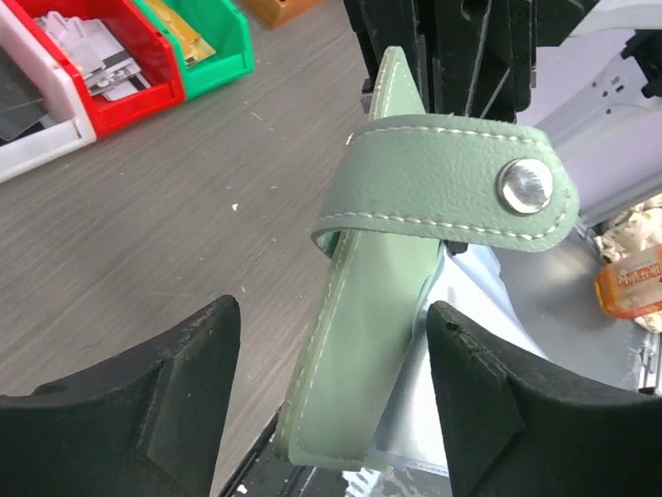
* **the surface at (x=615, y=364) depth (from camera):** 0.772 metres
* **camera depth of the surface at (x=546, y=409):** 0.062 metres
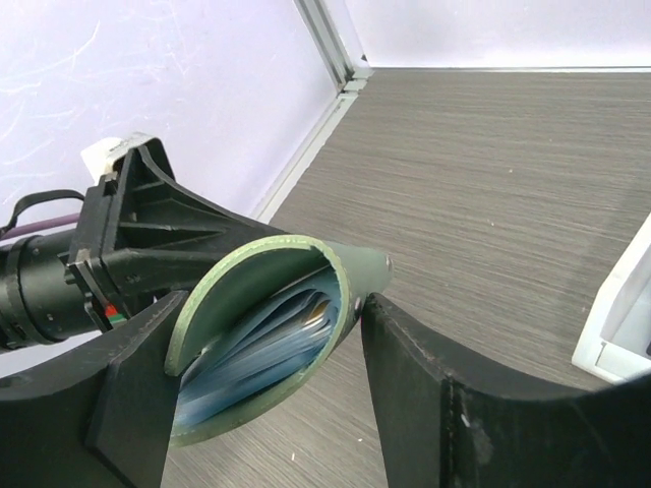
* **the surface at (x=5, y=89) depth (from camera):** 0.413 metres
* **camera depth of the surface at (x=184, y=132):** 0.586 metres
